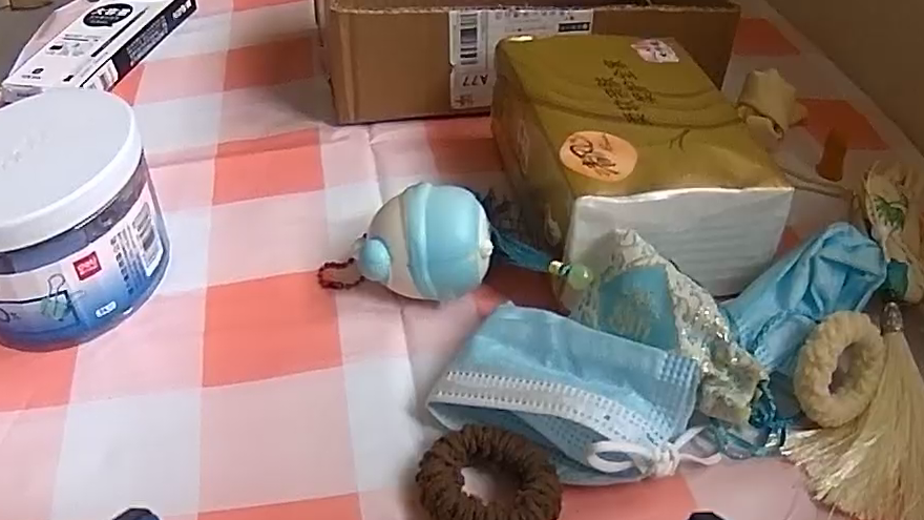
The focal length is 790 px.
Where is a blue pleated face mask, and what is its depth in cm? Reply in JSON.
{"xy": [603, 401], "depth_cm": 24.7}
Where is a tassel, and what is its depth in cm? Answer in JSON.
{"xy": [883, 468], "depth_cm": 25.2}
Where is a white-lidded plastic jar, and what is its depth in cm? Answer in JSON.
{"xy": [43, 211], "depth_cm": 26.4}
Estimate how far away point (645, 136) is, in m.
0.297
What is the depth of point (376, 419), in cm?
28.1
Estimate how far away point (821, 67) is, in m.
0.471
